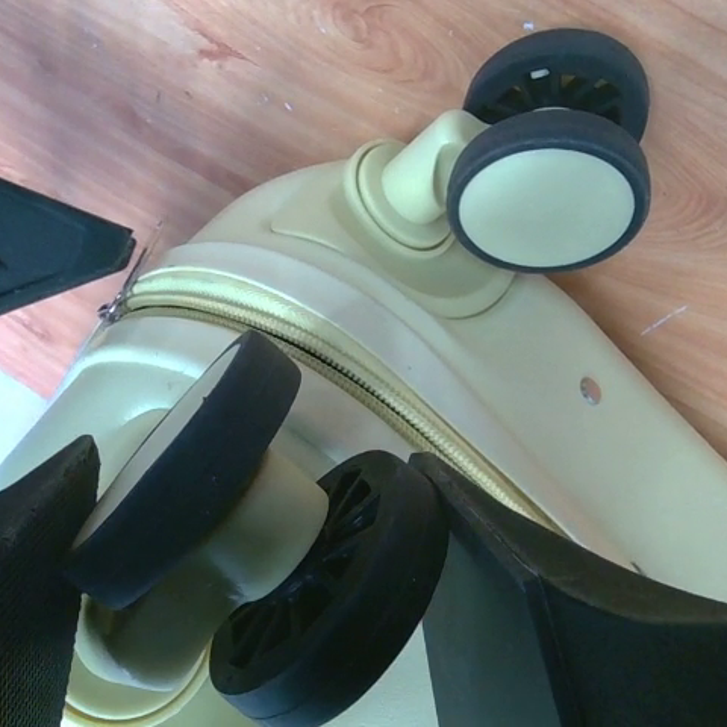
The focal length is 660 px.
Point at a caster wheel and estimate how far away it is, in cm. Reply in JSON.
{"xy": [306, 644], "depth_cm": 10.2}
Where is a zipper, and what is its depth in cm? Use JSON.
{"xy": [205, 296], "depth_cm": 18.6}
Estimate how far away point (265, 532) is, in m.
0.11
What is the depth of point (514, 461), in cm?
18.3
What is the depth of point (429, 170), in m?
0.20
